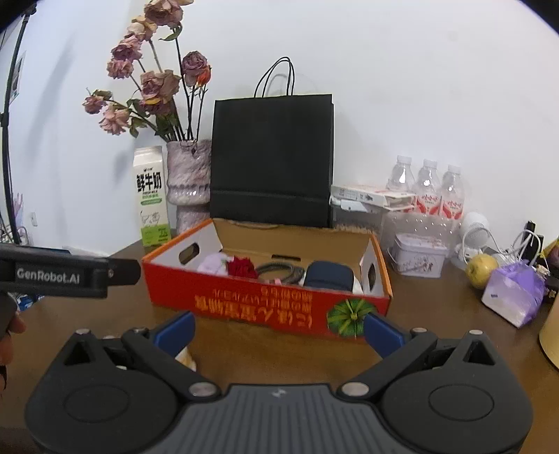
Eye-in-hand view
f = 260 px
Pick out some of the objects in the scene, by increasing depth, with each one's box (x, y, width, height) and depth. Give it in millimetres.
red cardboard box: [142, 219, 250, 120]; 318 mm
dried rose: [196, 65, 15, 21]; 341 mm
red flower: [226, 256, 32, 23]; 363 mm
dried rose: [182, 51, 26, 36]; 365 mm
dried rose: [140, 69, 40, 35]; 373 mm
yellow fruit: [465, 254, 34, 36]; 378 mm
dried rose: [107, 58, 27, 21]; 386 mm
dried rose: [99, 103, 31, 32]; 407 mm
dried rose: [139, 100, 32, 15]; 413 mm
dried rose: [82, 95, 24, 19]; 437 mm
white flat box: [389, 234, 59, 44]; 443 mm
clear plastic bottle: [440, 165, 25, 55]; 461 mm
black paper bag: [210, 94, 124, 133]; 474 mm
clear plastic bottle: [414, 159, 27, 56]; 489 mm
clear plastic bottle: [386, 155, 29, 37]; 497 mm
milk carton: [133, 146, 38, 100]; 498 mm

